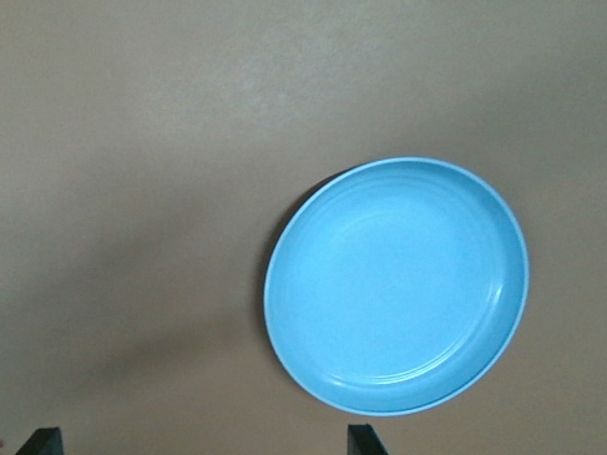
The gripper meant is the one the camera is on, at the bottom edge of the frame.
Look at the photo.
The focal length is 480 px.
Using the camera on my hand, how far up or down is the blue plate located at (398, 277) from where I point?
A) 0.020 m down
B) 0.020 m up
B

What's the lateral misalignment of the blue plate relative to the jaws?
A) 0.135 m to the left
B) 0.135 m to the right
B

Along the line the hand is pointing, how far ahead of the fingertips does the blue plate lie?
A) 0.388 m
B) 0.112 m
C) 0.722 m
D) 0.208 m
D

